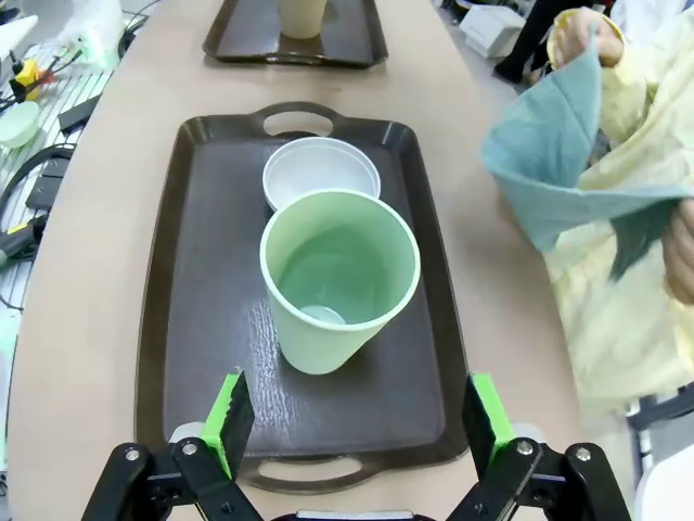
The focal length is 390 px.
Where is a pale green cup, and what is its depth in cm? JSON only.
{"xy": [338, 252], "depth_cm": 28.3}
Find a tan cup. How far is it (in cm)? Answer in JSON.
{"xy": [301, 15], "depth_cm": 52.2}
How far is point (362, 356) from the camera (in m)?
0.351
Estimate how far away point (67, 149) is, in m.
0.562
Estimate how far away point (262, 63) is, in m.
0.529
